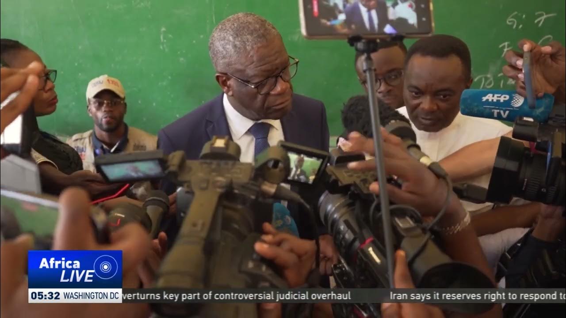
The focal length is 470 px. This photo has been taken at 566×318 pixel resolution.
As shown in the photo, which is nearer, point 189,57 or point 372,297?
point 372,297

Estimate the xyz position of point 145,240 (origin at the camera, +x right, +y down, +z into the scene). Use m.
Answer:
(-0.17, 0.10, 0.58)

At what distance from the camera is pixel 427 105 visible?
793 mm

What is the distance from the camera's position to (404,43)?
32.6 inches

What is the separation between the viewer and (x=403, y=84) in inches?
32.9

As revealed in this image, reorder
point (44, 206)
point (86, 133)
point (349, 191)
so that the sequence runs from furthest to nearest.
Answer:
point (86, 133) → point (349, 191) → point (44, 206)

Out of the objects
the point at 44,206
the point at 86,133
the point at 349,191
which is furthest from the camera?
the point at 86,133

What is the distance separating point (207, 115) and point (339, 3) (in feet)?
1.03

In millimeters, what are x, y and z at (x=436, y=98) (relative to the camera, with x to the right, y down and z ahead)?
(257, -101, 788)

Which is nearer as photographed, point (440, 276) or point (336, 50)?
point (440, 276)

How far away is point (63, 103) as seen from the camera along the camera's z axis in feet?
2.40

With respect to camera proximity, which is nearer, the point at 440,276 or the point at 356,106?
the point at 440,276

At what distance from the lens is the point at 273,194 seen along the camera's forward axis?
58 cm

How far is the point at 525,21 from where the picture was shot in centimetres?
80

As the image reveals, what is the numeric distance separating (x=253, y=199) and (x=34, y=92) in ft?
0.96

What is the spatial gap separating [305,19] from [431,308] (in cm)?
41

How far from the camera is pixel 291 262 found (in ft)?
1.85

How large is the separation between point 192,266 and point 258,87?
39 cm

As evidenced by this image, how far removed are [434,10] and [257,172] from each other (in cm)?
41

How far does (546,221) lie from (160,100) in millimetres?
647

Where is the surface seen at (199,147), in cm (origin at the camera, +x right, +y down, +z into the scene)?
(-12, -2, 69)

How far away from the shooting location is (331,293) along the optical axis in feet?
2.05

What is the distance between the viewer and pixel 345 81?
0.90 m
